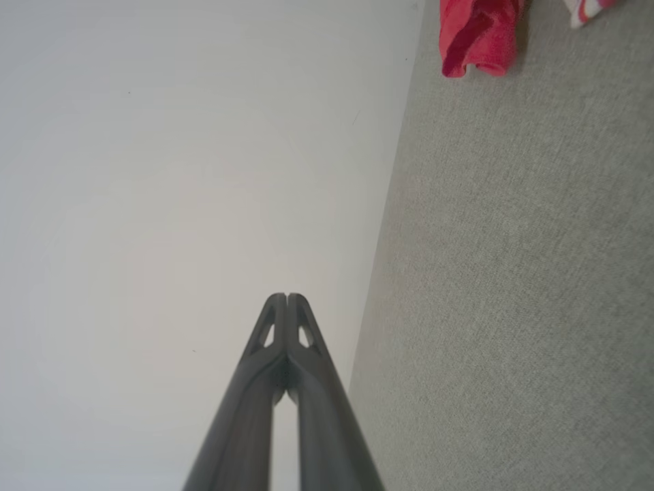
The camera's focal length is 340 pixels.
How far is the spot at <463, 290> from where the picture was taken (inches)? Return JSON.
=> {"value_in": 9.1}
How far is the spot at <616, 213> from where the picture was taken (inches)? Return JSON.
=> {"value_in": 5.4}
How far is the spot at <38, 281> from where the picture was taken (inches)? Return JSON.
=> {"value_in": 20.8}
